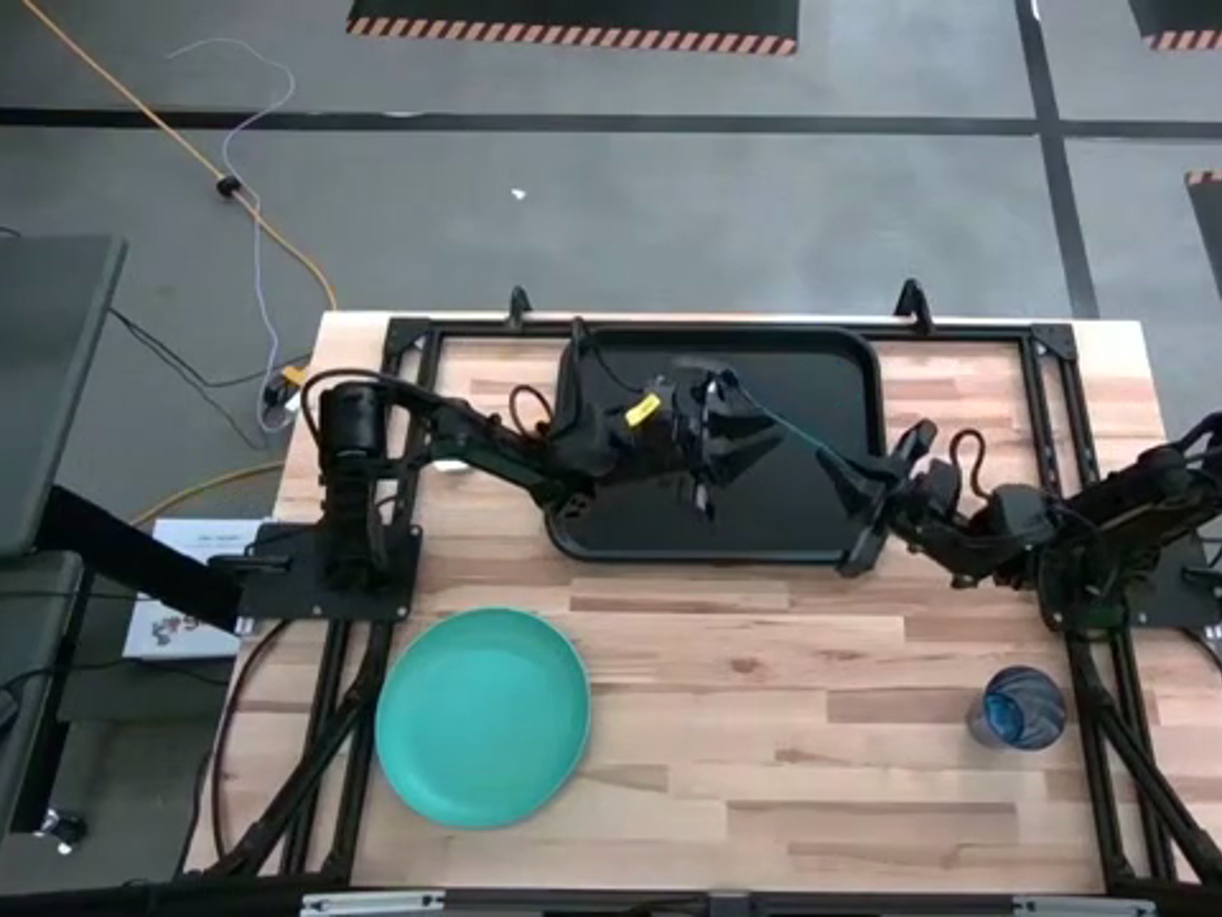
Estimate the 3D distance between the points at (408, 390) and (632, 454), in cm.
23.2
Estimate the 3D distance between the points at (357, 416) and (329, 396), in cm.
3.4
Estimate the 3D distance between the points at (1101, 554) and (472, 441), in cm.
67.8
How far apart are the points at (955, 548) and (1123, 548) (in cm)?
21.6
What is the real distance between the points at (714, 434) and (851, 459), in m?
0.154
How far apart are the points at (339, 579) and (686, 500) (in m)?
0.438
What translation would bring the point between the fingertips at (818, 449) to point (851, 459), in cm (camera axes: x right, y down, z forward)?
3.3, 1.0, -0.4
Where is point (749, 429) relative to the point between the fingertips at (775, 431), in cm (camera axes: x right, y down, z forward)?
-2.5, -0.3, 2.5
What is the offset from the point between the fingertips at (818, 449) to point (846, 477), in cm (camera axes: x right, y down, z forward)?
2.6, 2.8, -1.2
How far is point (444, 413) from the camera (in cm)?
74.1
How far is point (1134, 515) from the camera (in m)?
0.739
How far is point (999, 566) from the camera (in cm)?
84.4
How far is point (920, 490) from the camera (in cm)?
75.1
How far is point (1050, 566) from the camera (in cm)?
82.4
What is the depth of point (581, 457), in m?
0.806
